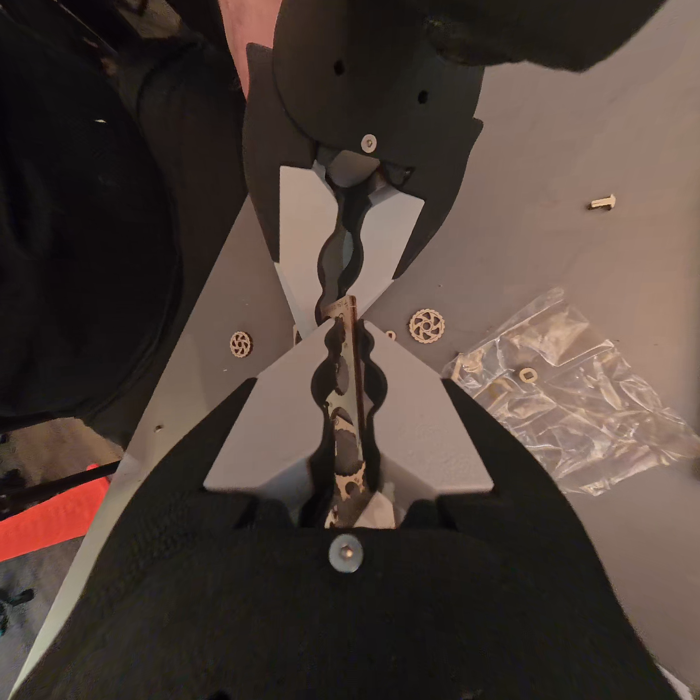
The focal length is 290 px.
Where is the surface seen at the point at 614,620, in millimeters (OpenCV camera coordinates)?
(41, 42, 46)

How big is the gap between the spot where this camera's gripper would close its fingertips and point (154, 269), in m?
0.221

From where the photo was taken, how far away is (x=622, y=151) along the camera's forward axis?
0.486 ft

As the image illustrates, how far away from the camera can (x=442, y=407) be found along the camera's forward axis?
8.4 centimetres

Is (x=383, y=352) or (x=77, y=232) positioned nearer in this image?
(x=383, y=352)

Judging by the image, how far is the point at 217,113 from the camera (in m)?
0.256

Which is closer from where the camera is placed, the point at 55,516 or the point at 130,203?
the point at 130,203

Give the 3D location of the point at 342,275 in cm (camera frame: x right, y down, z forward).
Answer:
(-0.4, -4.1, 16.2)

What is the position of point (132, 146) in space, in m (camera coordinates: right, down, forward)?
(-0.191, -0.179, 0.257)

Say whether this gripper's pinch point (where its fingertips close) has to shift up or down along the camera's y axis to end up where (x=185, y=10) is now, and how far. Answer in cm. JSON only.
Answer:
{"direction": "up", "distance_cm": 17.9}

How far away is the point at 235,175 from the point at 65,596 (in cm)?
52.0

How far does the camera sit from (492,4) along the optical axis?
3.9 centimetres

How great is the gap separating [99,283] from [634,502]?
0.378 meters

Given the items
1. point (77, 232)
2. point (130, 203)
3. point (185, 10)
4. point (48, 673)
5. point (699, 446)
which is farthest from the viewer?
point (130, 203)

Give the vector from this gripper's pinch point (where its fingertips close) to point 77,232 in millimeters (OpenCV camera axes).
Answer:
(-202, -72, 65)

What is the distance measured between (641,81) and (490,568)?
229 millimetres

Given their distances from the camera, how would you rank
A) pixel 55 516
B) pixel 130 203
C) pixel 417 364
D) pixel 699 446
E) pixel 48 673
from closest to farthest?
pixel 48 673
pixel 417 364
pixel 699 446
pixel 130 203
pixel 55 516

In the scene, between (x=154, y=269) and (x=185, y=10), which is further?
(x=154, y=269)

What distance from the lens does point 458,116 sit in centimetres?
10.8

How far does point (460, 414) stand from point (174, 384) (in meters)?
0.278

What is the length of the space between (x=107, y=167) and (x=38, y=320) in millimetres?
131

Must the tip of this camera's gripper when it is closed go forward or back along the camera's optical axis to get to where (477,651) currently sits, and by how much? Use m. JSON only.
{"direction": "back", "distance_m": 0.113}

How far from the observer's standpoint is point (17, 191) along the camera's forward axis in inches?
7.53

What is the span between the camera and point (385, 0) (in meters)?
0.088

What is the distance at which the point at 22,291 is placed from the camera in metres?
0.203

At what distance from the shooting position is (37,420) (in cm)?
36.2

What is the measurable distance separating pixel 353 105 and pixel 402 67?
0.019 m
